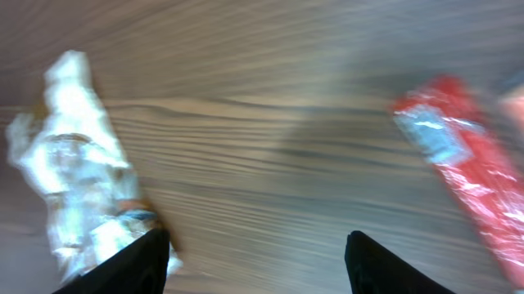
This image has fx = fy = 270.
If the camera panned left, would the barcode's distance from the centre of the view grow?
yes
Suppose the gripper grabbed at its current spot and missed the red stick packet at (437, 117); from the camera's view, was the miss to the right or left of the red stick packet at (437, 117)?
left
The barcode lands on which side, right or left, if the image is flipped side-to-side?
left
